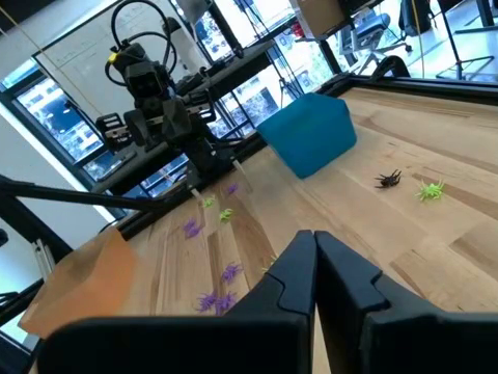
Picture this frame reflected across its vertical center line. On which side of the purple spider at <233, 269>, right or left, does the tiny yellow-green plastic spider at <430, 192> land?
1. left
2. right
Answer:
1.
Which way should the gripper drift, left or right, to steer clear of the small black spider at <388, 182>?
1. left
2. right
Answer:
1.
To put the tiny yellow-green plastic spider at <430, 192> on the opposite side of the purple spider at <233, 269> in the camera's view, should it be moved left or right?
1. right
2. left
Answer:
2.
